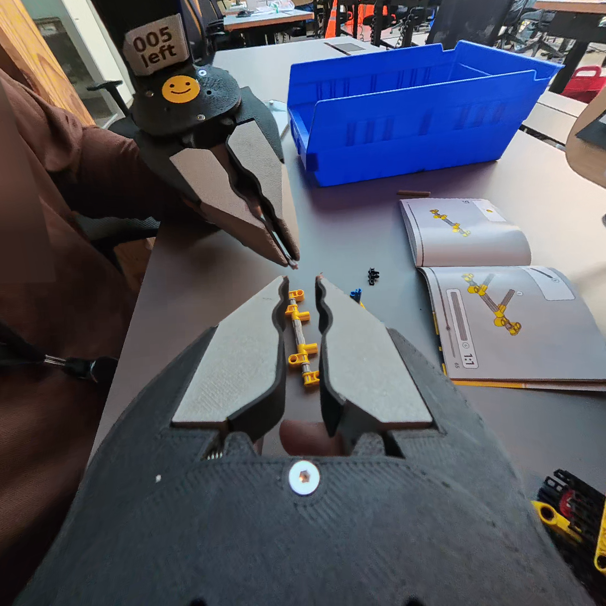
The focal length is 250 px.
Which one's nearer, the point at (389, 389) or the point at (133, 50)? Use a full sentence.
Checking the point at (389, 389) against the point at (133, 50), the one with less depth is the point at (389, 389).
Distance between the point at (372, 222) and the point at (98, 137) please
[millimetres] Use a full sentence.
Between the point at (372, 222) and the point at (98, 137), the distance is 342 millimetres.
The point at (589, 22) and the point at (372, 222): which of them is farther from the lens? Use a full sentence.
Measured from the camera, the farther of the point at (589, 22) and the point at (372, 222) is the point at (589, 22).
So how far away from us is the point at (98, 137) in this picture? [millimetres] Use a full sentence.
The range from the camera to the point at (98, 137) is 303 millimetres.
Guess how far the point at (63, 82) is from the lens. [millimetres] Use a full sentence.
Measured from the camera, the point at (63, 82) is 703 millimetres away.
